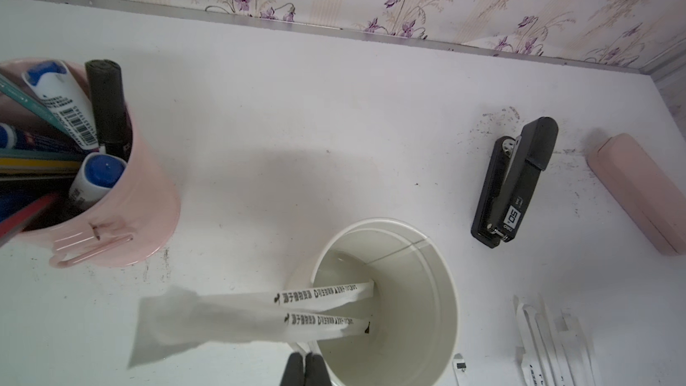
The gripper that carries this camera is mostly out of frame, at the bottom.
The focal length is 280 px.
> distance left right from fingers to the pink cup located at [114, 236]?
From here, 11.6 centimeters left.
> If the end effector travels 12 centimeters straight along where it's pointed, does it stop short of the black stapler located at [519, 159]?
yes
> tcp to the pink cup located at [114, 236] along the approach axis, how far
Still 8.0 centimeters.
> Could you work out how far sideways the hand must move to line up with the black stapler located at [519, 159]?
For the black stapler located at [519, 159]: 23.5 centimeters right.
